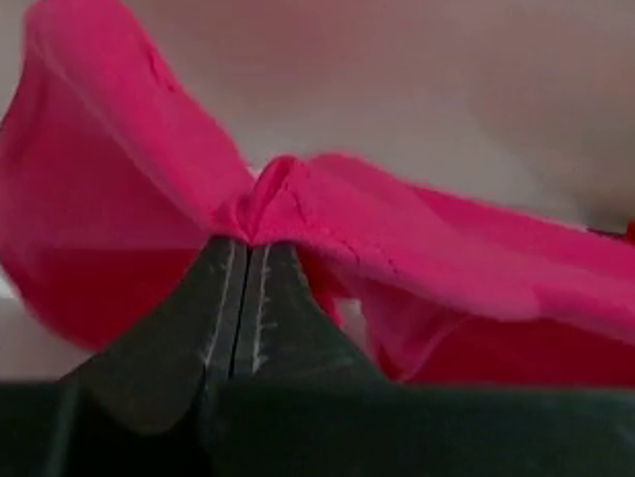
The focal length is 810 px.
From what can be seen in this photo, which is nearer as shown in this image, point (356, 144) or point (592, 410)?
point (592, 410)

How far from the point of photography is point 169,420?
0.065 metres

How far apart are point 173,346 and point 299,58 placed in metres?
0.625

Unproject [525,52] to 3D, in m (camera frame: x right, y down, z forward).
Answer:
(0.183, -0.165, 0.710)

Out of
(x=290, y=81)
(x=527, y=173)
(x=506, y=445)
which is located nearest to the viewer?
(x=506, y=445)

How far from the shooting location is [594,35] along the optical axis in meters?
0.697

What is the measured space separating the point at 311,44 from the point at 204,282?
0.589m

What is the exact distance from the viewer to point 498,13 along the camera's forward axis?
661 mm

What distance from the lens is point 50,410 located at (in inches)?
1.57

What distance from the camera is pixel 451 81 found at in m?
0.738

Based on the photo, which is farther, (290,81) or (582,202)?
(582,202)

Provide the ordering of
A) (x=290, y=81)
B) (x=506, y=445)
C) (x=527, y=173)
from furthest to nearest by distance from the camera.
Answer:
(x=527, y=173)
(x=290, y=81)
(x=506, y=445)

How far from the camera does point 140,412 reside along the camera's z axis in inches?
2.76

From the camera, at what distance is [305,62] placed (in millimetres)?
697

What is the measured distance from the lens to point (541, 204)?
96.1 centimetres

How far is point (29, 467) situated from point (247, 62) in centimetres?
67.6

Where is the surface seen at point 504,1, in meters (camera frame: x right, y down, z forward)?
(0.152, -0.194, 0.649)

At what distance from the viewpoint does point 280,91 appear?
731 mm

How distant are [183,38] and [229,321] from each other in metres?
0.593

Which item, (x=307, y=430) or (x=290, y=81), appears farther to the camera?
(x=290, y=81)

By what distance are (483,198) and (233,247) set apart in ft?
2.720

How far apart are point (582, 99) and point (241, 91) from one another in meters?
0.329

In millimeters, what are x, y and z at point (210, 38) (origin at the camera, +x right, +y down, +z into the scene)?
(-89, -168, 659)
